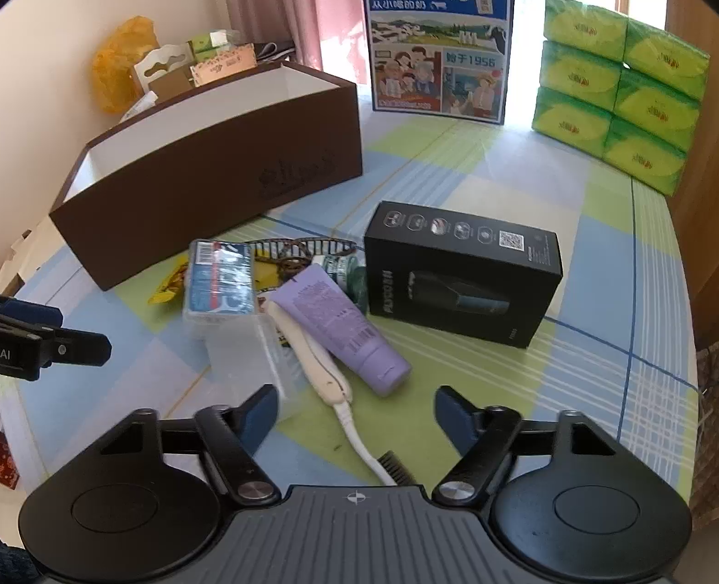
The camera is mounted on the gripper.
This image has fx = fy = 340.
camera to the white brush seen at x=320, y=367 distance pls 0.221 m
How far back from the lens is the picture carton seen at x=437, y=61? 0.437 m
Is the purple tube seen at x=343, y=326 located more distant from the camera compared to the table seen at x=586, y=248? No
Give the depth of the black box seen at x=462, y=272 relative to the camera. 0.205 m
How far does point x=456, y=72 lie from the point of view of this shot? 0.443 m
how far behind point x=390, y=268, depth-wise, is the big brown box seen at x=210, y=185? 0.085 m
Could you estimate how far point x=365, y=30 is from the camera? 0.424 m
